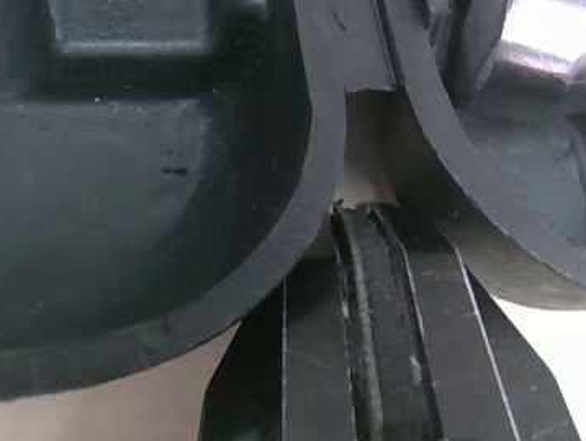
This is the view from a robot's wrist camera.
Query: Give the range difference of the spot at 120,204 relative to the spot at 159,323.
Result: The spot at 120,204 is 1.3 inches farther back.
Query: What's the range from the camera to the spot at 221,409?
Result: Close to 2.5 inches.
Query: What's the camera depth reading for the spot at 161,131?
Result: Close to 4.0 inches.
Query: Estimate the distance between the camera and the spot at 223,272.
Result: 2.8 inches or so.
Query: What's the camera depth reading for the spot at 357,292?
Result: Roughly 2.7 inches from the viewpoint.
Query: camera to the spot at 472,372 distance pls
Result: It's roughly 2.4 inches from the lens.
